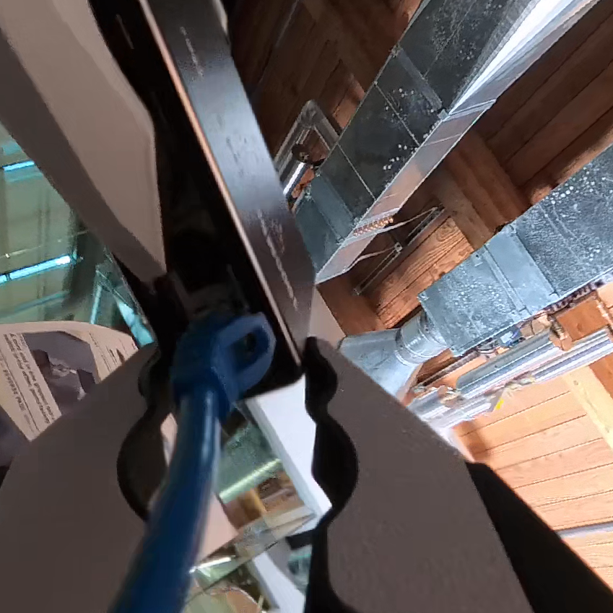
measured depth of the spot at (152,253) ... 10.6 centimeters
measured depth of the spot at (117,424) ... 9.9 centimeters
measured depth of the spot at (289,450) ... 304.8 centimeters
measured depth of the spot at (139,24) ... 10.3 centimeters
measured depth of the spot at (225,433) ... 463.6 centimeters
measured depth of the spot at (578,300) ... 219.9 centimeters
